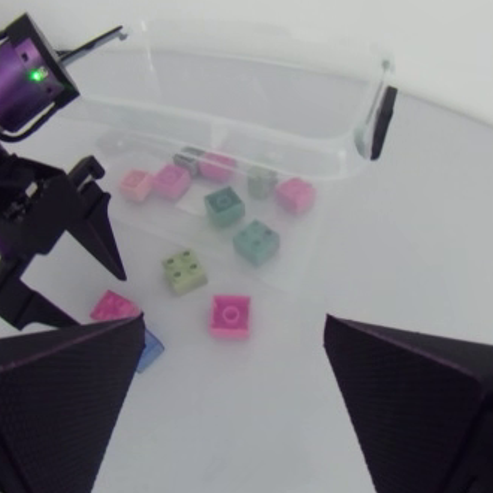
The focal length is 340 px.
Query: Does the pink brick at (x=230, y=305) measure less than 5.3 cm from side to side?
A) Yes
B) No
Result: A
